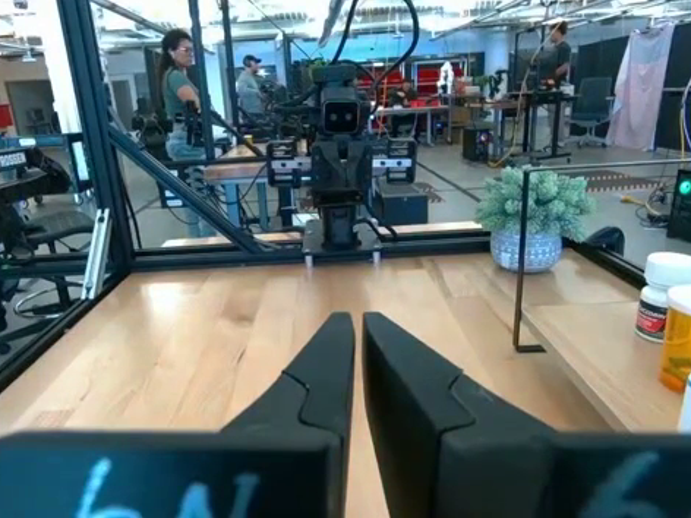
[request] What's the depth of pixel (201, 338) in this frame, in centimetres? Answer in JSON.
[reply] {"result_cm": 52.8}
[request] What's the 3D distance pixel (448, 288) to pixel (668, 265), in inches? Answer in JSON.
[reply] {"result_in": 11.0}
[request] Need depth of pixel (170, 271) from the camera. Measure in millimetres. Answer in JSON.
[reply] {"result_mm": 755}
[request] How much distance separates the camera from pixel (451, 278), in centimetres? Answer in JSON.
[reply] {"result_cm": 67.3}
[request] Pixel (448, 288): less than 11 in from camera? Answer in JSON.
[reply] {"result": false}
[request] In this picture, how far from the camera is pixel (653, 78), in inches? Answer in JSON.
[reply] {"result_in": 174.1}
